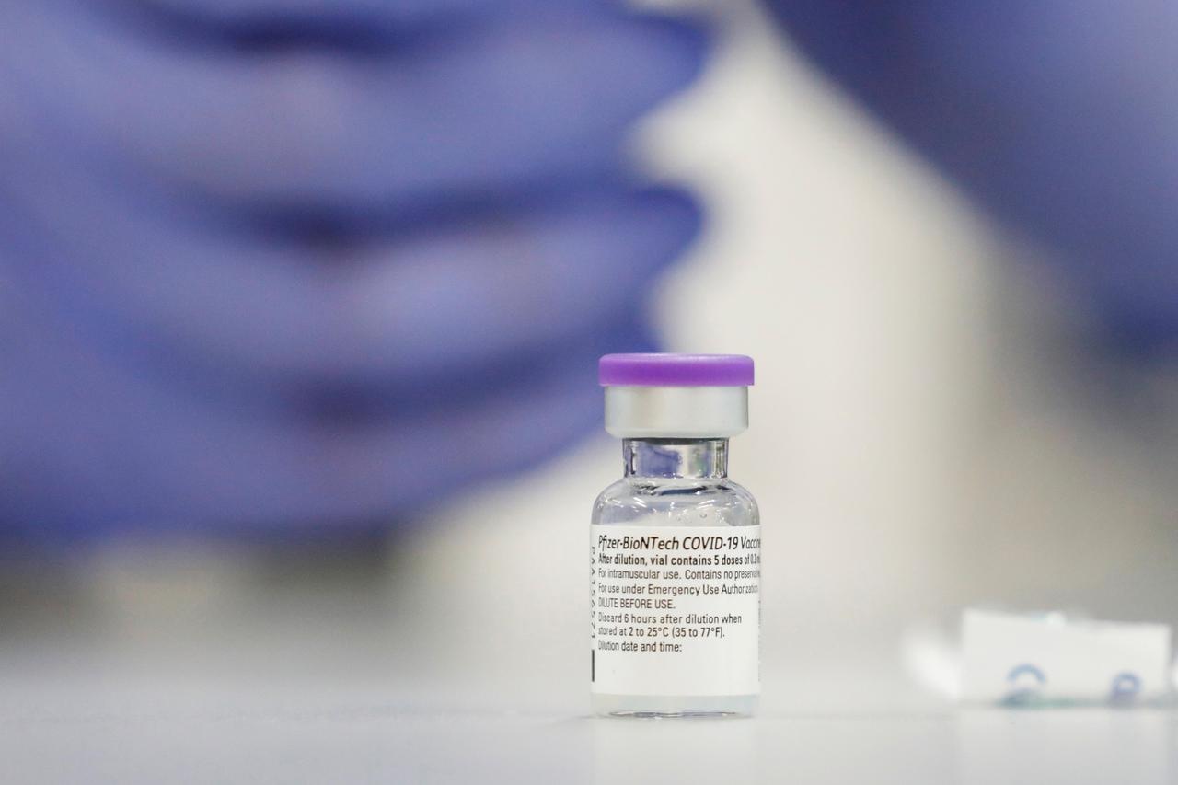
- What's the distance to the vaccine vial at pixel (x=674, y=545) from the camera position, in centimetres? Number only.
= 28.9
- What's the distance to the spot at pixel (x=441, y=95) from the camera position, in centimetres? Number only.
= 38.5
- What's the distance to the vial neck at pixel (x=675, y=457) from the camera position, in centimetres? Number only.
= 29.4
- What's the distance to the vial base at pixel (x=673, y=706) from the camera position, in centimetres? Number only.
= 29.0
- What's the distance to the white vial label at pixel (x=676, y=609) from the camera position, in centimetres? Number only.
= 28.8
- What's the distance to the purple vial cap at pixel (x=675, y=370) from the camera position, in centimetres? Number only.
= 28.8
